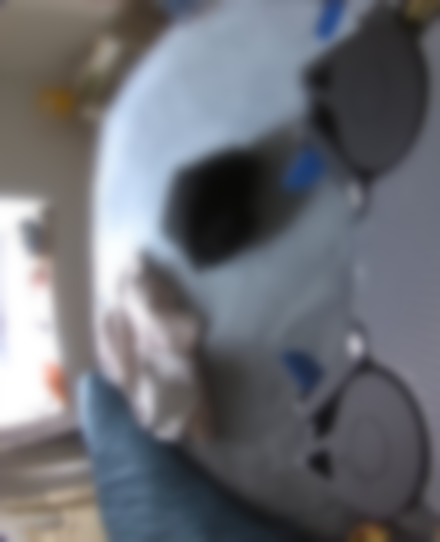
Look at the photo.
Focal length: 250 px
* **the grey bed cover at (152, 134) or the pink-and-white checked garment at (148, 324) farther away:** the grey bed cover
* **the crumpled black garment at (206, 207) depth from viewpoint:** 32.6 cm
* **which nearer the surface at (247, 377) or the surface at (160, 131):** the surface at (247, 377)
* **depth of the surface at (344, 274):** 27.7 cm
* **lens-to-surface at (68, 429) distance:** 105.3 cm
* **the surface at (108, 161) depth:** 88.8 cm
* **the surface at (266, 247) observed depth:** 36.0 cm
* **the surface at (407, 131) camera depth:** 3.9 cm
